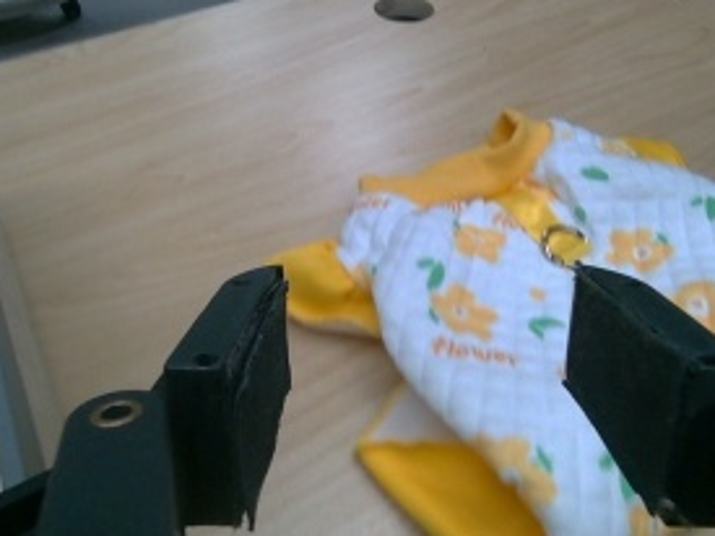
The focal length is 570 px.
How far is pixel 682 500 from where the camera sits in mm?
71

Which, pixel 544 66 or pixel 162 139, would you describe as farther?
pixel 544 66

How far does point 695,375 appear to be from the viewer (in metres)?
0.067

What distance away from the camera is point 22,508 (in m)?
0.063

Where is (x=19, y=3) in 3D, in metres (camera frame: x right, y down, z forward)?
(-0.858, -0.670, 1.450)

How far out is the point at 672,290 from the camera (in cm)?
22.7

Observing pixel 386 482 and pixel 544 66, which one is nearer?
pixel 386 482

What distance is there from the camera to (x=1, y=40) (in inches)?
56.71

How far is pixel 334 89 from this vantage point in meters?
0.377

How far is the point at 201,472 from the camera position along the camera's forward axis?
2.81 inches

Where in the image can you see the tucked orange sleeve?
(323,290)

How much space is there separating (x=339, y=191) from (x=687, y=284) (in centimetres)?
17.4

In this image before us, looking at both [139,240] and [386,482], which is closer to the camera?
[386,482]

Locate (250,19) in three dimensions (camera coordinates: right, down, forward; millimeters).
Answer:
(-83, -192, 441)

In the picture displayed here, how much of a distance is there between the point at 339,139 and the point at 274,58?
10.5 cm

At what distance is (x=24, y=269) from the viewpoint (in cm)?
27.1

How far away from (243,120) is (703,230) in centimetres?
25.9

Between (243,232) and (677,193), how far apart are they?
0.696 feet
